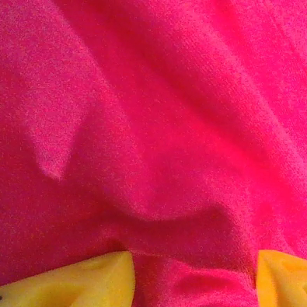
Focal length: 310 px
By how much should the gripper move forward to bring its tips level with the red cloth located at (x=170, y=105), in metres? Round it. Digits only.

0.02

